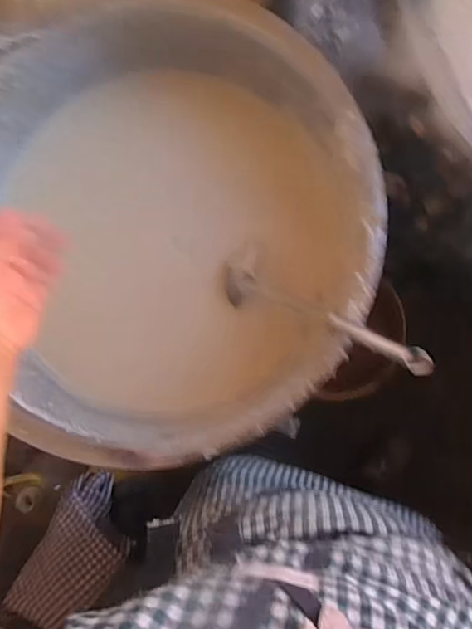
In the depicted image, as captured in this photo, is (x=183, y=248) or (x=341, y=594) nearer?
(x=341, y=594)

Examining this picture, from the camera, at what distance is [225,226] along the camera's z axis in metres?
0.749

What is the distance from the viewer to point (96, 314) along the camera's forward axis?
789 millimetres

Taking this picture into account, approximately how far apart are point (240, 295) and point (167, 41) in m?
0.331

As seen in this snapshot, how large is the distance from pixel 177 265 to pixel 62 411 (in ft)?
0.901

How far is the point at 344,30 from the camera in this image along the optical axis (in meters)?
1.297

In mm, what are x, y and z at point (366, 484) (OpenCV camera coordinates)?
(294, 383, 1133)

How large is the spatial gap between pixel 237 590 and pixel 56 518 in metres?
0.666

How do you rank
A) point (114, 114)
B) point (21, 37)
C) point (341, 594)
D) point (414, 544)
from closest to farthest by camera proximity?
point (341, 594), point (414, 544), point (21, 37), point (114, 114)

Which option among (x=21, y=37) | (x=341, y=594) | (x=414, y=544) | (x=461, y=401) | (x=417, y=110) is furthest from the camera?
(x=461, y=401)

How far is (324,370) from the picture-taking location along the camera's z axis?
1.838 feet

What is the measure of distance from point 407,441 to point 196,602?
1016 millimetres

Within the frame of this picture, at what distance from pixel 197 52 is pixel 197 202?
0.640 ft

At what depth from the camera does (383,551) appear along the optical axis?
1.051 ft

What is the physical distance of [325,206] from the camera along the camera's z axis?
62.5cm

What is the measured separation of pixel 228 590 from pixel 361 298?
38.9cm

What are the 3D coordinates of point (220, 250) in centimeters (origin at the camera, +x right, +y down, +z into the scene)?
(-2.3, -9.4, 75.2)

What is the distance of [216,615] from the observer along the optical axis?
8.45 inches

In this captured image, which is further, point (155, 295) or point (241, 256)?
point (155, 295)

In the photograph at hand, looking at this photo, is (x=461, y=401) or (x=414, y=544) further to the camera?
(x=461, y=401)

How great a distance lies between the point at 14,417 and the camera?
22.90 inches

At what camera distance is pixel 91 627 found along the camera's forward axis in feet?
0.654

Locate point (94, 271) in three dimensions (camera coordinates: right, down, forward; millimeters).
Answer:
(-217, -65, 785)
